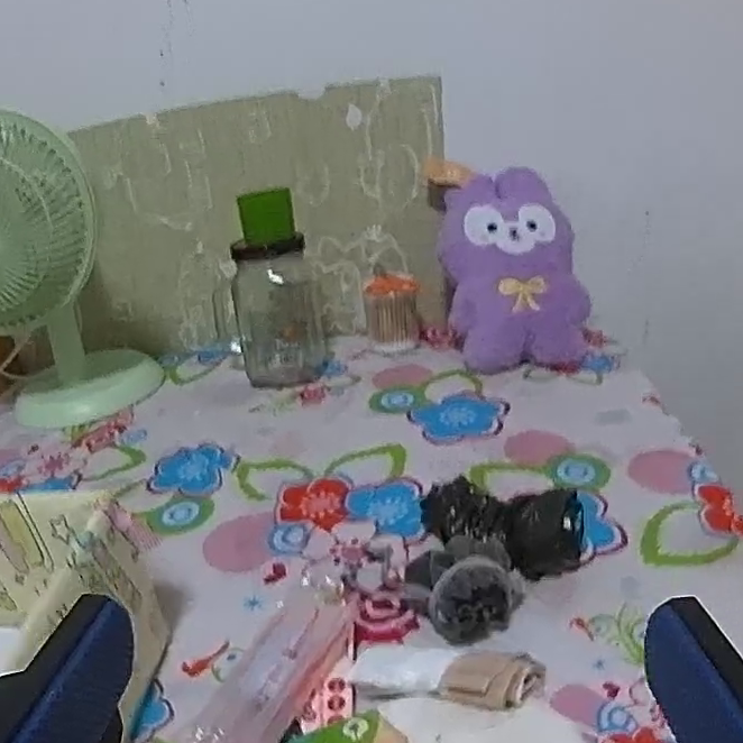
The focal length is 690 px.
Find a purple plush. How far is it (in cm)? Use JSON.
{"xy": [507, 240], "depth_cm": 64.8}
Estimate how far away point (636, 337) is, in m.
0.80
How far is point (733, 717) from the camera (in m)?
0.08
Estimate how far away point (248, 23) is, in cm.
64.9
